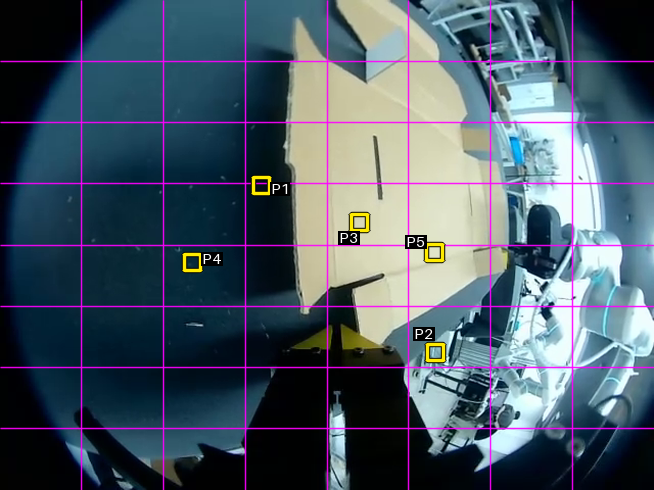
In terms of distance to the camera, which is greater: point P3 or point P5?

point P5

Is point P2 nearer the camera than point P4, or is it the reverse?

point P4

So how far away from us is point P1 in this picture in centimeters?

8.4

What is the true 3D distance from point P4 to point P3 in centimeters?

8.6

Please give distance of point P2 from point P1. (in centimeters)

187.1

